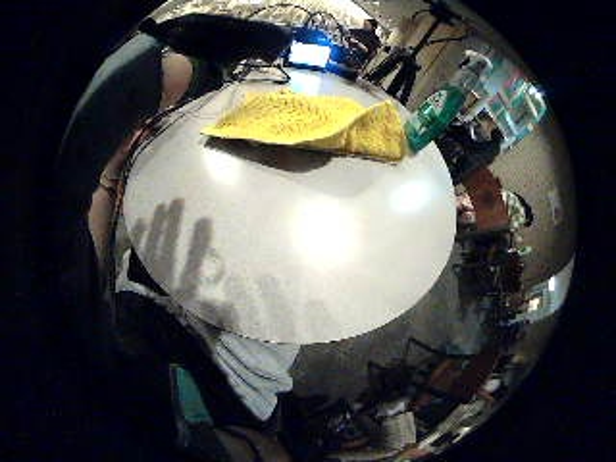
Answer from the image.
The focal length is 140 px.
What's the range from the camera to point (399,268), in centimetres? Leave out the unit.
15.5
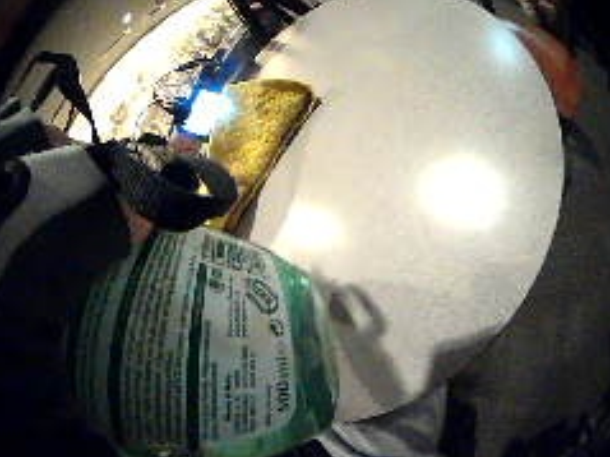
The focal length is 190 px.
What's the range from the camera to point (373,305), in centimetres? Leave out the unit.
9.6
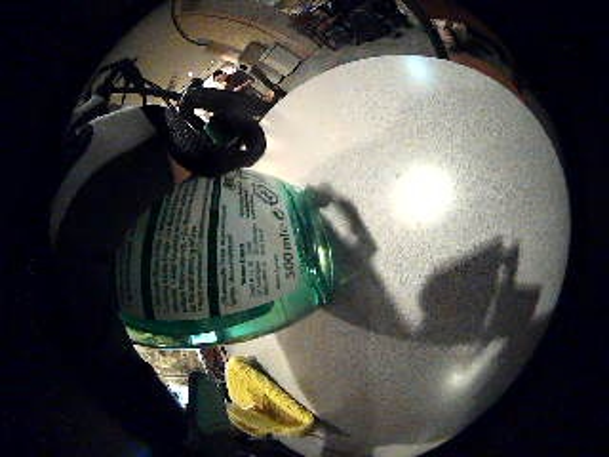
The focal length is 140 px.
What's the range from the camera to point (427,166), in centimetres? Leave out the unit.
4.4
